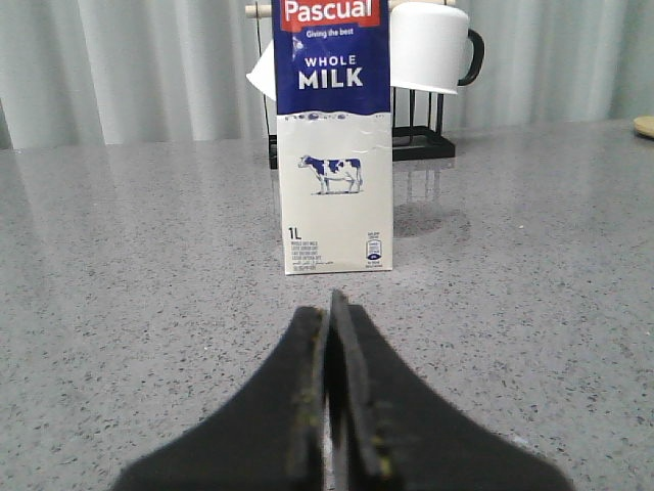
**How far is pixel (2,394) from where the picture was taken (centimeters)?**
About 24.3 centimeters.

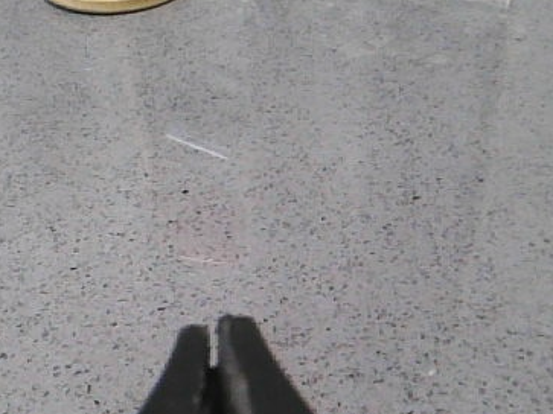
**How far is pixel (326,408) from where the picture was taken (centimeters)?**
About 27.7 centimeters.

